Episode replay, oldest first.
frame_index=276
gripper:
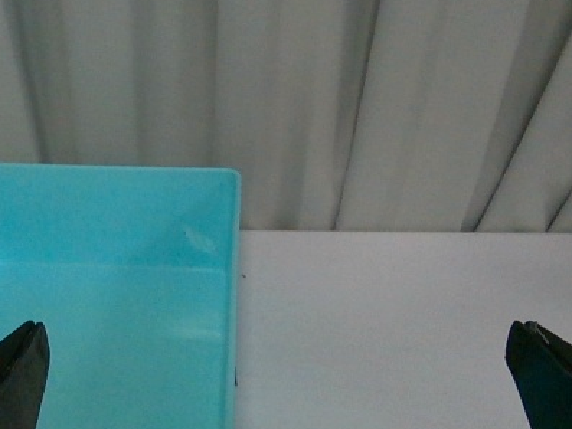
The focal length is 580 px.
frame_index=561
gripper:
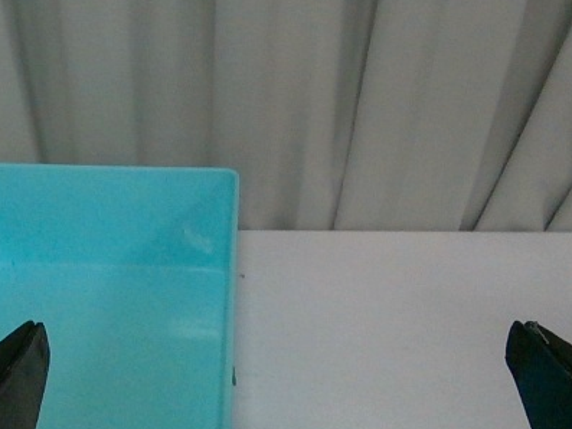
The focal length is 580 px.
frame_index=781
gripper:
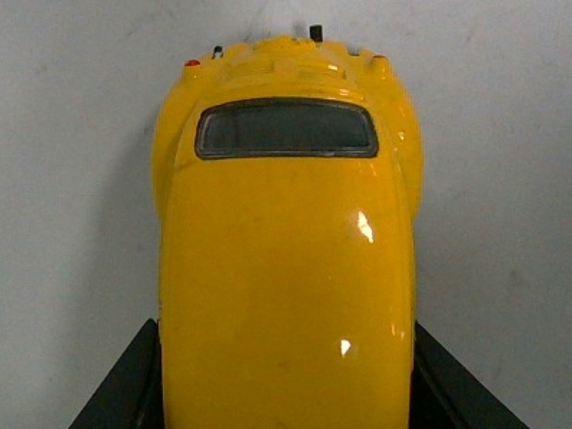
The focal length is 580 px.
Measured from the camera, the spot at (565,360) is 0.117 m away.
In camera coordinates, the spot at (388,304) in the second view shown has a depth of 0.511 m.
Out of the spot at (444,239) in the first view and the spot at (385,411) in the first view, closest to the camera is the spot at (385,411) in the first view.
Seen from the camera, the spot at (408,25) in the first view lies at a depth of 0.465 m.
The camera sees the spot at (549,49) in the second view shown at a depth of 0.511 m.
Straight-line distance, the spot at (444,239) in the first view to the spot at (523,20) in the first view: 0.220 m.
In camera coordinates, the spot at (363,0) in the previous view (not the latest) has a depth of 0.468 m.
